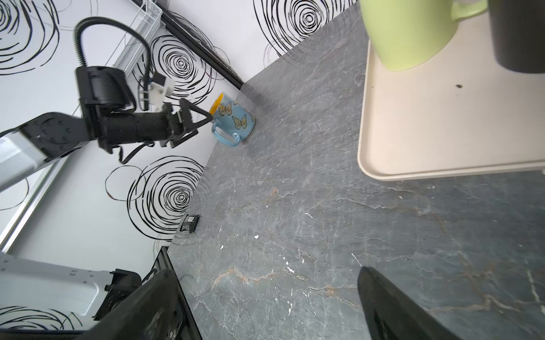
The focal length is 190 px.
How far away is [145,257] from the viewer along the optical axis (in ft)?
2.33

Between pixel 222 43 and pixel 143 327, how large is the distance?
2.913 ft

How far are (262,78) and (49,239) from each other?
2.682 feet

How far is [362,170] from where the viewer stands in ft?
0.74

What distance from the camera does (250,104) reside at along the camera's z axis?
667mm

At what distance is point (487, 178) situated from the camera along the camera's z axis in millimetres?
155

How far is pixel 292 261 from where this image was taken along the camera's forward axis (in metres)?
0.27

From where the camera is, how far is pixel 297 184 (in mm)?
322

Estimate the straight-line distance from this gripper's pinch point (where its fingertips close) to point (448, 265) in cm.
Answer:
15.6

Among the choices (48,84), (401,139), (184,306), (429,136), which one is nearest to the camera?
(429,136)

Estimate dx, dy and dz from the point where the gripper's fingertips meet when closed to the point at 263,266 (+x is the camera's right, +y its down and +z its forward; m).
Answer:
(-0.006, 0.093, 0.207)

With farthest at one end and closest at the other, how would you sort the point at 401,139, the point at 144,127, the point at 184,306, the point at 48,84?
the point at 48,84, the point at 184,306, the point at 144,127, the point at 401,139

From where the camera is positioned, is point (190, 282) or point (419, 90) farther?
point (190, 282)

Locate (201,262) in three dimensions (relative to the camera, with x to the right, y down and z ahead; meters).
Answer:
(-0.158, 0.209, 0.458)

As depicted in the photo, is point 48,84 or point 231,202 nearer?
point 231,202

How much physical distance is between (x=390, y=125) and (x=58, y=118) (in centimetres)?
49.3

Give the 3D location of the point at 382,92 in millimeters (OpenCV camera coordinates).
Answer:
(161, -99, 265)

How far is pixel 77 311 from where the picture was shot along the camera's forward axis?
0.35m

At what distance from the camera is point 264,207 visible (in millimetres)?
363

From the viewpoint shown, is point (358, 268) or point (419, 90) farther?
point (419, 90)

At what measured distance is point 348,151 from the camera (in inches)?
10.66

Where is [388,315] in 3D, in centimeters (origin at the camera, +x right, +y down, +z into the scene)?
(4.8, 5.3, 7.4)

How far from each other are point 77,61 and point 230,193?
2.082ft

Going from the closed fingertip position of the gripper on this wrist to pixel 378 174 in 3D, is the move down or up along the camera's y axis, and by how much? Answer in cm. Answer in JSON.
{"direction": "up", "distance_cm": 4.5}

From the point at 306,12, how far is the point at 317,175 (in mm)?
485

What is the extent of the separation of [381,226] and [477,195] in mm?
77

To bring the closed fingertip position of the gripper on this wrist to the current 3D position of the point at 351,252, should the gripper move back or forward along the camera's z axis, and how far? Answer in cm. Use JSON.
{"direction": "forward", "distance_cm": 11.6}
